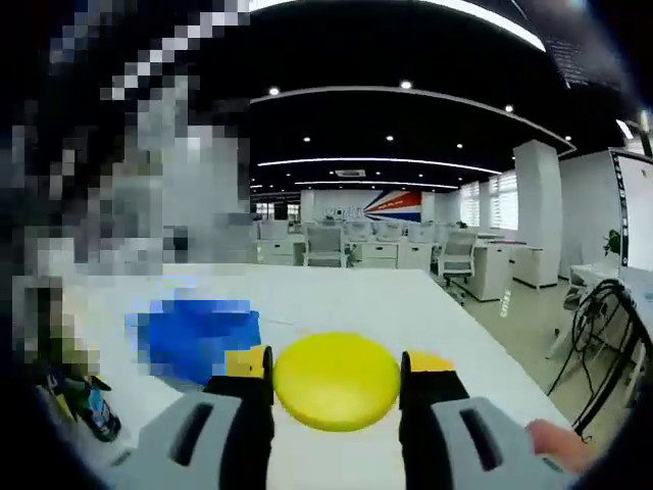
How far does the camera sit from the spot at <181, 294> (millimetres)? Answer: Around 604 mm.
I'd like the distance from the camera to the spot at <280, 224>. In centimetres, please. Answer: It's 271.2 cm away.
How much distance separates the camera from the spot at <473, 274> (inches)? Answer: Roughly 89.8 in.
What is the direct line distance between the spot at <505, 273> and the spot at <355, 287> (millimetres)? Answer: ~2556 mm
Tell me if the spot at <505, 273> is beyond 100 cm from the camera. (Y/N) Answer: Y
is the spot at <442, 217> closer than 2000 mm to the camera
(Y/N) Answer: N
